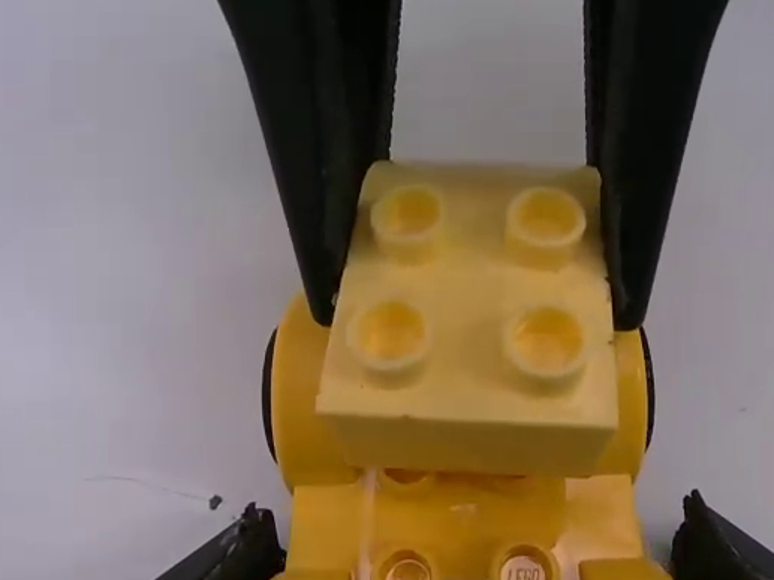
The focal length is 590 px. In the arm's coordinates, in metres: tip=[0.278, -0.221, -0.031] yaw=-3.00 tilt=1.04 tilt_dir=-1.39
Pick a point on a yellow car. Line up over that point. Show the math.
Yellow car: pixel (470, 526)
Where the gripper would land: (472, 541)
Error right in the image ≈ 0.001 m
Error up in the image ≈ 0.000 m
Image right, in the arm's axes = (cos(yaw), sin(yaw)) = (cos(-3.00), sin(-3.00)) = (-0.990, -0.141)
Image up, in the arm's axes = (-sin(yaw), cos(yaw)) = (0.141, -0.990)
Move = error right × image right + error up × image up = 0.001 × (-0.990, -0.141) + 0.000 × (0.141, -0.990) = (-0.001, 0.000) m
New position = tip + move = (0.278, -0.221) + (-0.001, 0.000) = (0.277, -0.221) m
Length of the move = √((-0.001)² + 0.000²) = 0.001 m
Already lined up (within 0.02 m)? 0.001 < 0.02, so yes
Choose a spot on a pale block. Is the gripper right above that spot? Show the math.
Pale block: pixel (467, 309)
Where the gripper would land: (472, 541)
Error right in the image ≈ 0.002 m
Error up in the image ≈ 0.019 m
Image right, in the arm's axes = (cos(yaw), sin(yaw)) = (cos(-3.00), sin(-3.00)) = (-0.990, -0.141)
Image up, in the arm's axes = (-sin(yaw), cos(yaw)) = (0.141, -0.990)
Move = error right × image right + error up × image up = 0.002 × (-0.990, -0.141) + 0.019 × (0.141, -0.990) = (0.001, -0.019) m
New position = tip + move = (0.278, -0.221) + (0.001, -0.019) = (0.279, -0.240) m
Length of the move = √(0.001² + (-0.019)²) = 0.019 m
Lined up (within 0.02 m)? 0.019 < 0.02, so yes
